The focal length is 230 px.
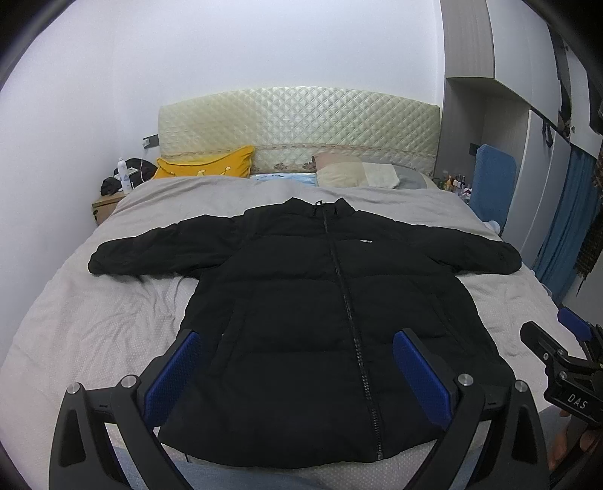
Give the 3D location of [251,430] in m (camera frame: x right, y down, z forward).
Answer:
(-0.059, 0.206, 0.227)

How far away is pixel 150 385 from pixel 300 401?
9.64 inches

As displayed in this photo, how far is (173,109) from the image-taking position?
3.372 ft

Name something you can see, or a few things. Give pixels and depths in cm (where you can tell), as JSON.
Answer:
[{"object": "bed", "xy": [94, 320]}, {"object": "yellow pillow", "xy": [207, 166], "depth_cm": 111.3}, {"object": "bottle", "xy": [124, 181], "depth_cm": 100.8}, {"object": "quilted headboard", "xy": [302, 121], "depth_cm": 111.7}, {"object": "black puffer jacket", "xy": [302, 302], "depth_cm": 40.5}, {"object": "beige pillow", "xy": [354, 175], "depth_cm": 102.1}]

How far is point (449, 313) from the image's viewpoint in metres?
0.39

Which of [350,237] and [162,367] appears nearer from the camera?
[162,367]

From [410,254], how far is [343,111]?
98.3 cm

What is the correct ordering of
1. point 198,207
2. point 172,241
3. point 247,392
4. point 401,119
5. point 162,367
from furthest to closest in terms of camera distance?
1. point 401,119
2. point 198,207
3. point 172,241
4. point 247,392
5. point 162,367

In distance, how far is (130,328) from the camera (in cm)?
38.5

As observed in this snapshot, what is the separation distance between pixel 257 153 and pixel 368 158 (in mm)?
646

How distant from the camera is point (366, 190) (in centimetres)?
93.8

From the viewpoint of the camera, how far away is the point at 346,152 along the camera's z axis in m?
1.20

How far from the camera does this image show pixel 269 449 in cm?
21.1

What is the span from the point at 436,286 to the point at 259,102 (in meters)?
1.24

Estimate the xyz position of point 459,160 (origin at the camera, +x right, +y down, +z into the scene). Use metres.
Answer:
(1.106, -0.706, 1.187)

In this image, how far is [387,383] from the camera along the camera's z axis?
276 mm

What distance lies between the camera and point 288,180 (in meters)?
0.93

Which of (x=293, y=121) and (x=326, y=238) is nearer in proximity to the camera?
(x=326, y=238)
